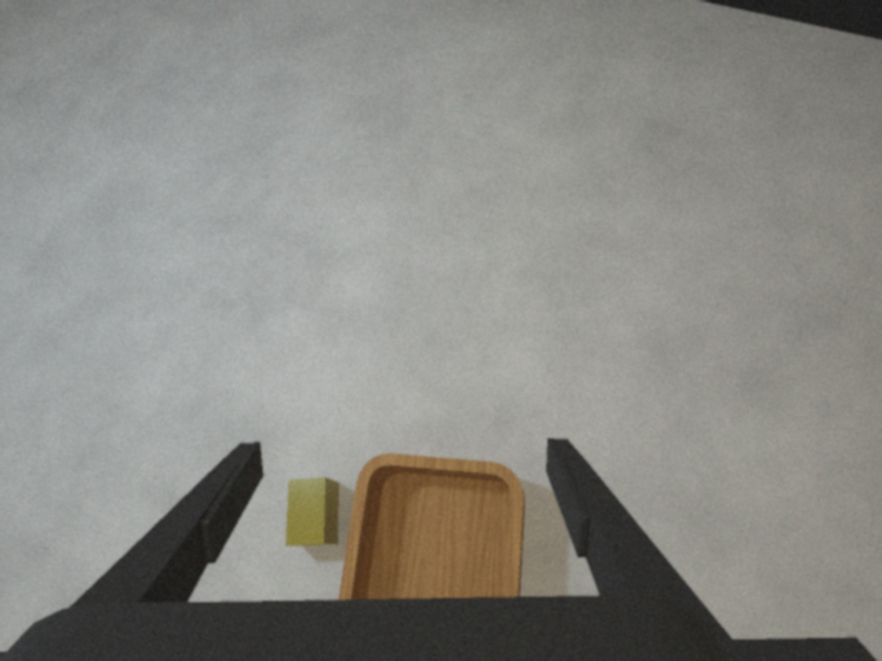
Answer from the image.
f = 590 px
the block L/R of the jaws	left
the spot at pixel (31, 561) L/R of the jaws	left
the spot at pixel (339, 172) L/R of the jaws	left
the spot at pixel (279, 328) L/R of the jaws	left
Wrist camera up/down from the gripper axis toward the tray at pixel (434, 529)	down
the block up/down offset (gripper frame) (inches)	5.7 down
